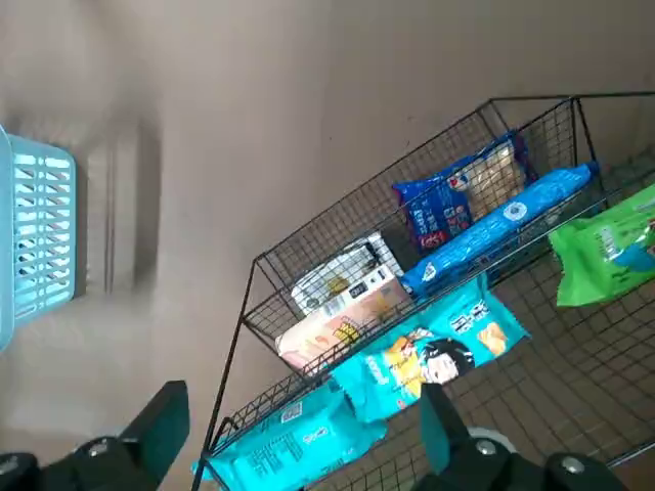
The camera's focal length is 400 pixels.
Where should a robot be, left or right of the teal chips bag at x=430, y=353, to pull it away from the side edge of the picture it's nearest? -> Left
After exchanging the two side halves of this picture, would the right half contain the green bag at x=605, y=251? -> No
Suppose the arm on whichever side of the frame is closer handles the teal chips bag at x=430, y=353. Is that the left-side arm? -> No
